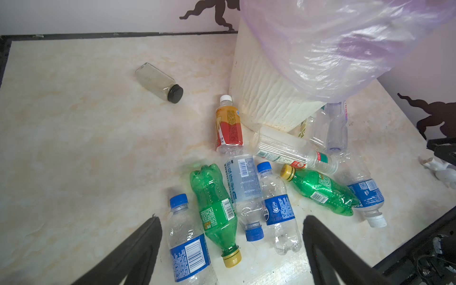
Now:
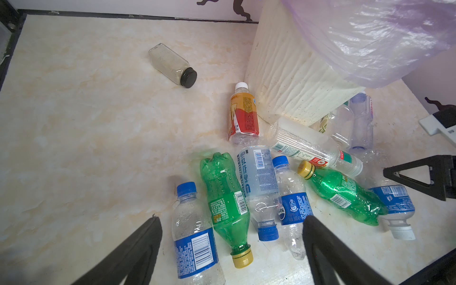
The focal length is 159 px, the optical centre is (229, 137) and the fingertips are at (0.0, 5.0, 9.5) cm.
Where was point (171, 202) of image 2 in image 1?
[166, 213]
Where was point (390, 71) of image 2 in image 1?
[345, 89]
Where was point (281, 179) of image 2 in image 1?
[265, 184]
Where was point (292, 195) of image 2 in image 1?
[274, 198]
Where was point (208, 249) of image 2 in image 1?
[200, 253]
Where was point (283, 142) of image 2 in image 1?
[265, 150]
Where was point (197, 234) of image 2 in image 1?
[190, 241]
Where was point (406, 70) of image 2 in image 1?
[359, 87]
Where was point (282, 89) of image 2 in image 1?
[260, 103]
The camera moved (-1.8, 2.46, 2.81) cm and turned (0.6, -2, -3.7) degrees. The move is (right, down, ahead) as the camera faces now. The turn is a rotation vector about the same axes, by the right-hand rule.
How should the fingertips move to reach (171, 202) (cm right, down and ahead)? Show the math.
Match in image 1: (166, 213)
Lens distortion: small
With the camera's turn undone = (166, 213) rotated by (-0.6, 2, 3.7) degrees = (167, 210)
Shift in y = 210 - 202 = 8 px, too small to triangulate
Depth by eye ≈ 27.2 cm
Right of the camera ≈ -10.0 cm
Down from the camera ≈ 10.5 cm
Offset = (right, down, depth) - fingertips = (-10.0, 10.5, 27.2) - (0.0, 5.0, 9.5) = (-10.0, 5.5, 17.7) cm
Between the fingers? no
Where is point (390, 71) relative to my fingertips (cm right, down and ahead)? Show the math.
Match in image 1: (345, 89)
Lens distortion: small
With the camera's turn undone = (345, 89) rotated by (-0.6, 2, 3.7) degrees = (356, 97)
Shift in x = 356 - 390 = -34 px
Pixels from centre = 356 - 229 = 127 px
Depth = (focal length × move right - pixels from centre × move ahead) / shift = (159 × (-1.8) - 127 × 2.81) / (-34) = (-286.2 - 356.87) / (-34) = -643.07 / (-34) = 18.9 cm
Right of the camera ≈ 19.1 cm
Down from the camera ≈ -7.3 cm
Offset = (right, down, depth) - fingertips = (19.1, -7.3, 18.9) - (0.0, 5.0, 9.5) = (19.1, -12.3, 9.4) cm
Between the fingers? no
